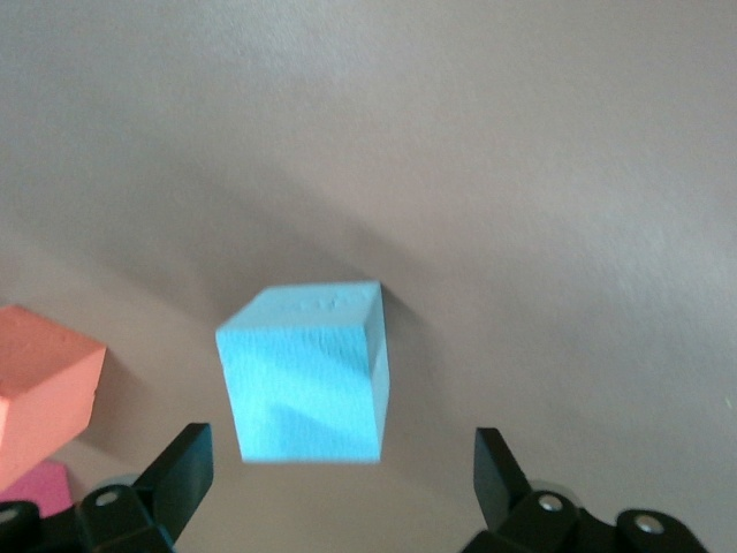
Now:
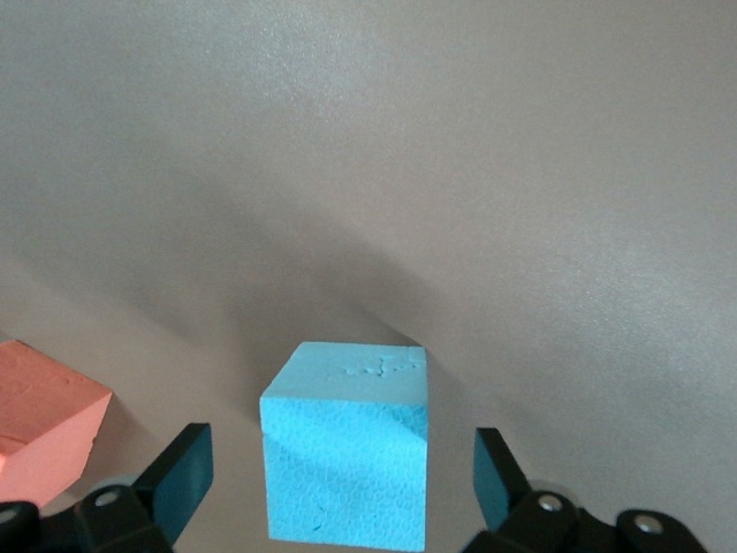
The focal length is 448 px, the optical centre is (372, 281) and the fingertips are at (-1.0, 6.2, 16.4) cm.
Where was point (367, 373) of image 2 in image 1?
[320, 308]
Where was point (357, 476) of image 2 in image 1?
[310, 395]
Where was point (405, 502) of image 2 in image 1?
[357, 413]
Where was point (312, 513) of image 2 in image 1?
[276, 431]
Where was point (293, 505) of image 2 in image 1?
[257, 425]
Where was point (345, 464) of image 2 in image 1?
[297, 384]
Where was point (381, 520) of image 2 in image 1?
[337, 431]
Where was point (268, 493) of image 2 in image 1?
[235, 417]
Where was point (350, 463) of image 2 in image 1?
[302, 384]
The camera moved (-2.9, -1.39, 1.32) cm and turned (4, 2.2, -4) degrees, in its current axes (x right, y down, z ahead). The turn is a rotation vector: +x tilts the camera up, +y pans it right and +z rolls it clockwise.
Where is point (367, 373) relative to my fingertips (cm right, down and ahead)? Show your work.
Same point in image 1: (320, 308)
Lens distortion: small
Without the rotation = (320, 308) rotated by (-4, -2.2, 4) degrees = (299, 335)
Disparity in x = 299 - 367 = -68 px
Pixels from centre = 299 - 372 = -73 px
Depth = (focal length * move right - pixels from centre * move ahead) / disparity = (448 * (-2.9) - (-73) * 1.32) / (-68) = (-1299.2 - (-96.36)) / (-68) = -1202.84 / (-68) = 17.7 cm
Right of the camera = (x - centre x) * depth / focal length = (367 - 372) * 17.7 / 448 = -0.2 cm
Down from the camera = (y - centre y) * depth / focal length = (373 - 281) * 17.7 / 448 = 3.6 cm
From the fingertips = (right, down, depth) - fingertips = (-0.2, 3.6, 17.7) - (-1.0, 6.2, 16.4) = (0.8, -2.6, 1.3) cm
Between the fingers? no
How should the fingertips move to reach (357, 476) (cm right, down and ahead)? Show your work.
Same point in image 1: (310, 395)
Lens distortion: small
Without the rotation = (310, 395) rotated by (-4, -2.2, 4) degrees = (282, 424)
Disparity in x = 282 - 357 = -75 px
Pixels from centre = 282 - 372 = -90 px
Depth = (focal length * move right - pixels from centre * move ahead) / disparity = (448 * (-2.9) - (-90) * 1.32) / (-75) = (-1299.2 - (-118.8)) / (-75) = -1180.4 / (-75) = 15.7 cm
Right of the camera = (x - centre x) * depth / focal length = (357 - 372) * 15.7 / 448 = -0.5 cm
Down from the camera = (y - centre y) * depth / focal length = (476 - 281) * 15.7 / 448 = 6.8 cm
From the fingertips = (right, down, depth) - fingertips = (-0.5, 6.8, 15.7) - (-1.0, 6.2, 16.4) = (0.5, 0.6, -0.7) cm
Between the fingers? yes
